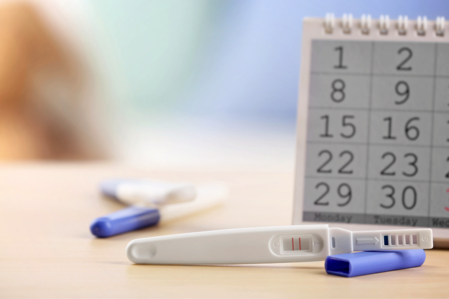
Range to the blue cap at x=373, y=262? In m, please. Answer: 0.260m
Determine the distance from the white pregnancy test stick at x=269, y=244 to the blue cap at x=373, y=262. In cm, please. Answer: 4.6cm
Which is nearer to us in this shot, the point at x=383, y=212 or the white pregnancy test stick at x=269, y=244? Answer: the white pregnancy test stick at x=269, y=244
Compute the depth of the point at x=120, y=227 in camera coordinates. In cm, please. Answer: 32.3cm
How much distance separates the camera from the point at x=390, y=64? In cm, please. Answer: 32.3cm
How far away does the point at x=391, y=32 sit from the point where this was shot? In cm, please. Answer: 32.4cm
